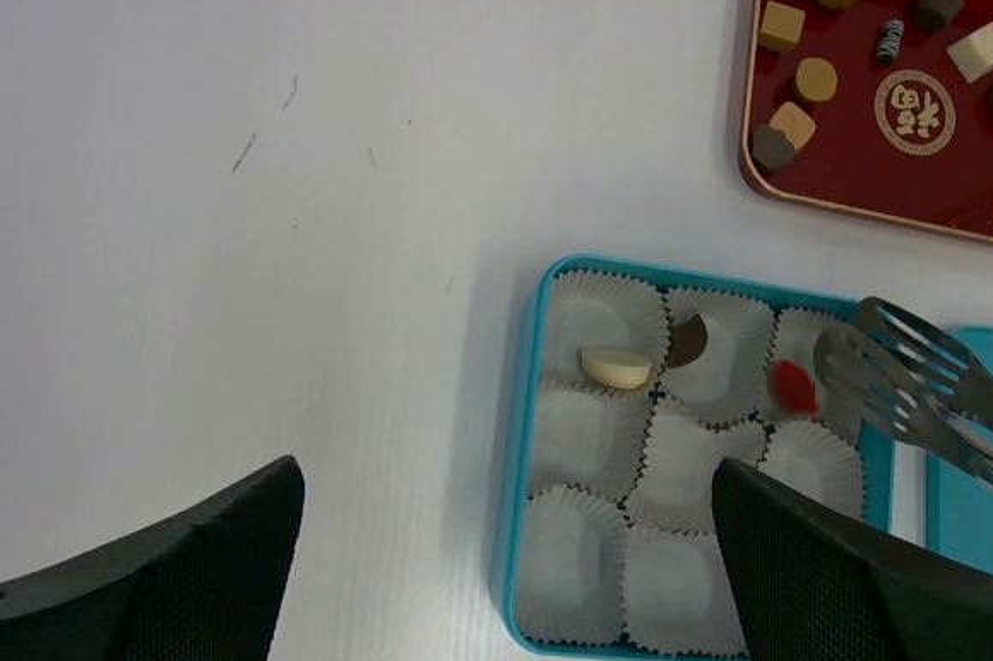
Q1. If the robot grabbed the chocolate at x=689, y=334 when it meant to grab the gold emblem at x=915, y=110, did it err to the left or right?
a) right b) left
A1. b)

Q2. If the gold emblem at x=915, y=110 were pushed straight away from the chocolate at x=689, y=334, which way would it move from the camera's view, left or right?
a) right b) left
A2. a)

